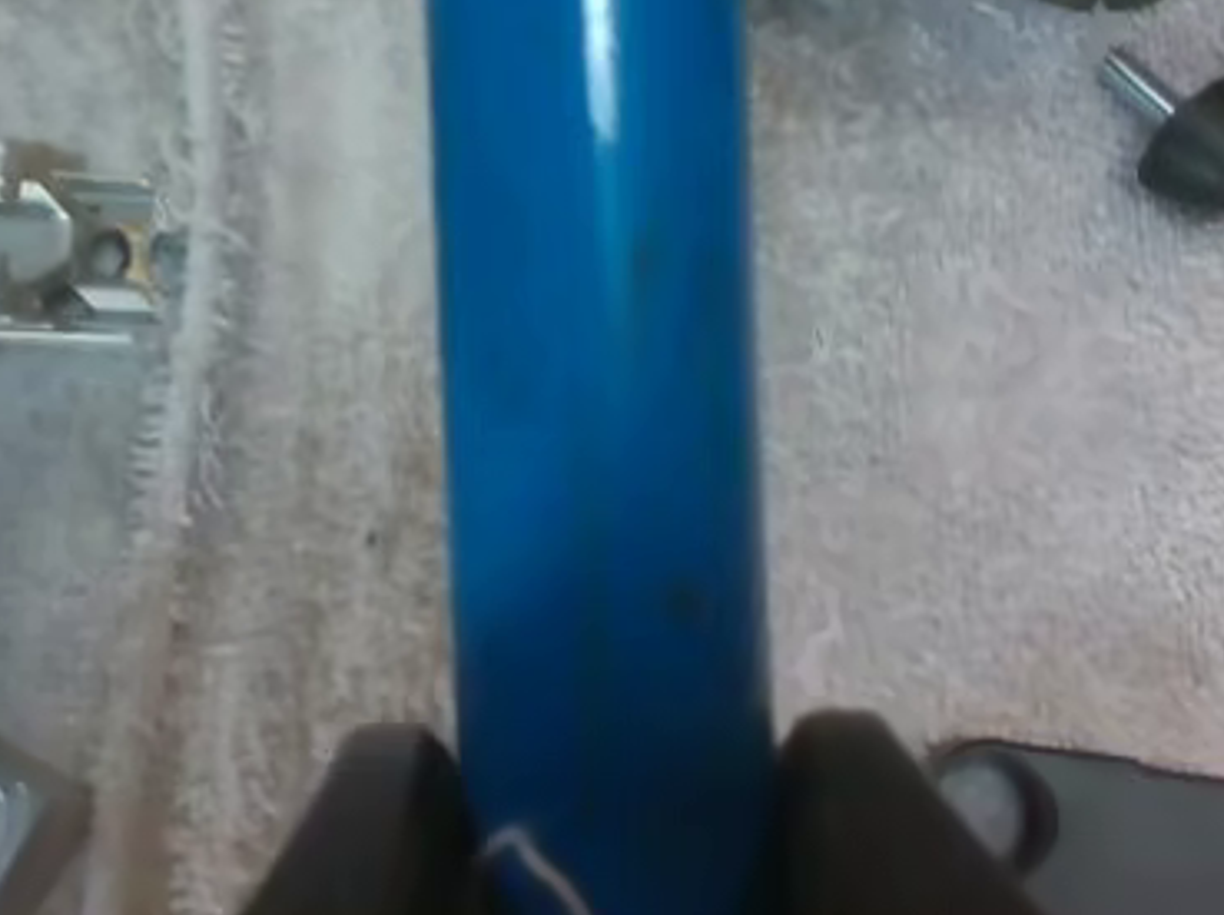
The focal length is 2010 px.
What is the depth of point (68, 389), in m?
0.289
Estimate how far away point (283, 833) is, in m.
0.272
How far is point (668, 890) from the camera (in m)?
0.090
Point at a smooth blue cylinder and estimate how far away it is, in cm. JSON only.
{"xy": [588, 28], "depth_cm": 9.2}
